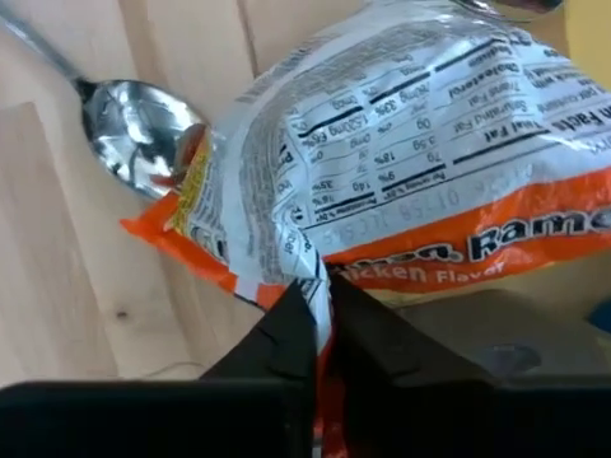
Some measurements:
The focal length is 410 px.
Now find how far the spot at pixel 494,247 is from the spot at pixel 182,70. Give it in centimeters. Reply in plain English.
The vector from the spot at pixel 182,70 to the spot at pixel 494,247 has a length of 12.7 centimeters.
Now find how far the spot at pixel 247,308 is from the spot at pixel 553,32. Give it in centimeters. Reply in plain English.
The vector from the spot at pixel 553,32 to the spot at pixel 247,308 has a length of 15.7 centimeters.
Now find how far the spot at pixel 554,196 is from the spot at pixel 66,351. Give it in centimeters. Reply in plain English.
The vector from the spot at pixel 66,351 to the spot at pixel 554,196 has a length of 19.2 centimeters.
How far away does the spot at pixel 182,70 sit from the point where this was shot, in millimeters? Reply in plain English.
Seen from the camera, the spot at pixel 182,70 lies at a depth of 156 millimeters.
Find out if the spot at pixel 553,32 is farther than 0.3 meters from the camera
nope
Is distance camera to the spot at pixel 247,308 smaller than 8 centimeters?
nope
